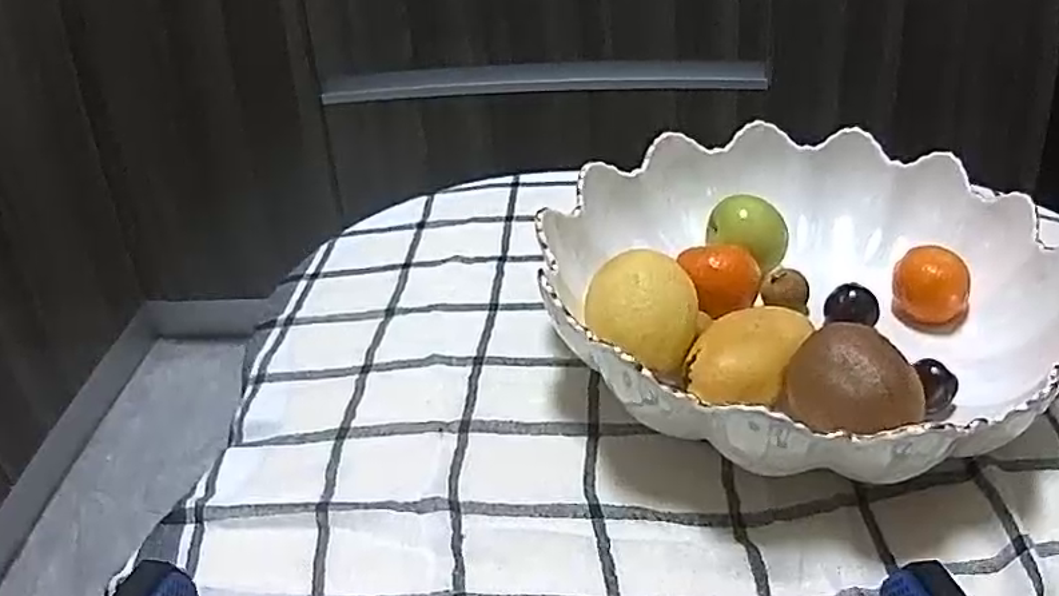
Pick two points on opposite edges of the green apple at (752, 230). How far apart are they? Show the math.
Actual span: about 4.7 cm
Edges: (714, 209), (785, 248)
Apparent span = sqrt((785 - 714)^2 + (248 - 209)^2) = 81 px
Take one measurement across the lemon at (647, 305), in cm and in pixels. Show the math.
Actual span: about 5.4 cm
Edges: (597, 273), (695, 335)
Apparent span = sqrt((695 - 597)^2 + (335 - 273)^2) = 116 px
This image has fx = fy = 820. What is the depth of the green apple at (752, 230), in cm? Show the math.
Depth = focal length * actual span / apparent span = 820 * 4.7 / 81 = 47.6 cm
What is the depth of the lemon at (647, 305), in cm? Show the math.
Depth = focal length * actual span / apparent span = 820 * 5.4 / 116 = 38.2 cm
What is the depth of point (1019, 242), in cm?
40.4
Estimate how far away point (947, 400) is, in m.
0.35
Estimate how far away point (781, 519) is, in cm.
33.5
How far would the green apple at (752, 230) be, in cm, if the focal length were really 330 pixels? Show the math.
Depth = focal length * actual span / apparent span = 330 * 4.7 / 81 = 19.1 cm
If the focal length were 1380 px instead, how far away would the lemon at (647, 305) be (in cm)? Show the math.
Depth = focal length * actual span / apparent span = 1380 * 5.4 / 116 = 64.2 cm
